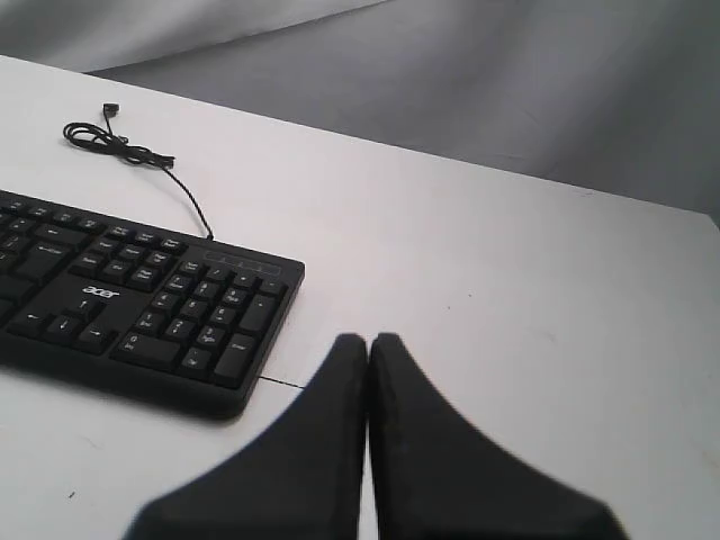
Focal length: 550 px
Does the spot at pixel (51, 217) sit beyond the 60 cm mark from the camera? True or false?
false
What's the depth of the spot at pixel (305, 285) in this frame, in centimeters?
42.7 cm.
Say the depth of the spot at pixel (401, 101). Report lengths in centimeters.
Depth: 93.8 cm.
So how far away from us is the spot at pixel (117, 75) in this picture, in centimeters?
Depth: 98.0 cm.
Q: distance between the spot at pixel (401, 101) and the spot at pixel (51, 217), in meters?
About 0.648 m, straight-line.
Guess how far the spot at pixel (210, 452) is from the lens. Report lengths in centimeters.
I'd say 29.3 cm.
